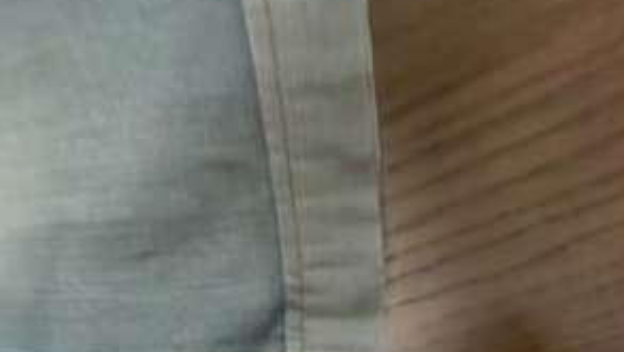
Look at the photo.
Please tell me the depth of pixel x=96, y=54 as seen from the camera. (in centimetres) It's roughly 22.3 cm from the lens.
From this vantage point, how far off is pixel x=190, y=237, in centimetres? 24.5 cm.
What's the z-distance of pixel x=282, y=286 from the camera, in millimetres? About 246 mm from the camera.
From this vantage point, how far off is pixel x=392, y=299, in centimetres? The camera is 25.9 cm from pixel x=392, y=299.
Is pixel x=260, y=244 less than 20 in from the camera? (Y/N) Y.
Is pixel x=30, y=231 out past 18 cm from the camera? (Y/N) Y.
